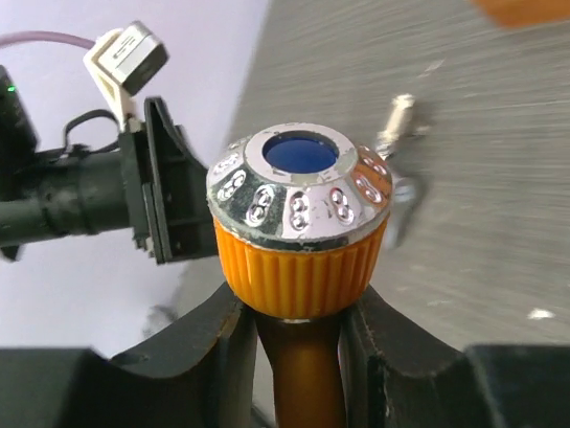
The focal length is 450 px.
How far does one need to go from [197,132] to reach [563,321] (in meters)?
0.70

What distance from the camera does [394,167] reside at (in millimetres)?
408

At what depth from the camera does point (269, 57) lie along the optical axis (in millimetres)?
700

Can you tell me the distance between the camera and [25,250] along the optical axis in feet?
2.38

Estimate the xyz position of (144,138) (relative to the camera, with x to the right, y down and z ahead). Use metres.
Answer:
(-0.088, -0.047, 0.289)

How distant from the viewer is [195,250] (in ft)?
0.94

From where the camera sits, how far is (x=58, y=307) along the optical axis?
761mm

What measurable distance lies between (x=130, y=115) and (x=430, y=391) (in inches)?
12.02

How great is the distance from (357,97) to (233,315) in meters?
0.42

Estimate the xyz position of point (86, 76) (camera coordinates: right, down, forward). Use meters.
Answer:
(-0.315, -0.218, 0.734)

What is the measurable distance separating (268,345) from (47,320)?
0.77m

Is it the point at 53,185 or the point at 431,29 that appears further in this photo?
the point at 431,29

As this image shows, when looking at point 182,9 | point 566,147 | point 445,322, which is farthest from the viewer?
point 182,9

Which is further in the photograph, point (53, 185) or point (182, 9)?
point (182, 9)

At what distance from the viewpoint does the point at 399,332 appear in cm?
8.8

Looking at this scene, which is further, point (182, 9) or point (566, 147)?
point (182, 9)

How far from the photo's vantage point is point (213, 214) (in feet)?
0.31

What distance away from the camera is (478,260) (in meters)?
0.31

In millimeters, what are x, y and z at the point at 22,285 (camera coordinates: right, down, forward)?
(-415, 113, 730)

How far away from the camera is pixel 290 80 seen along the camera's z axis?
2.043 ft

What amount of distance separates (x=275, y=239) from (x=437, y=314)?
278mm

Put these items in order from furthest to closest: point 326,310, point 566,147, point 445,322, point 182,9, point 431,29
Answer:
point 182,9, point 431,29, point 445,322, point 566,147, point 326,310

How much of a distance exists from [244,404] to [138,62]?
266 mm
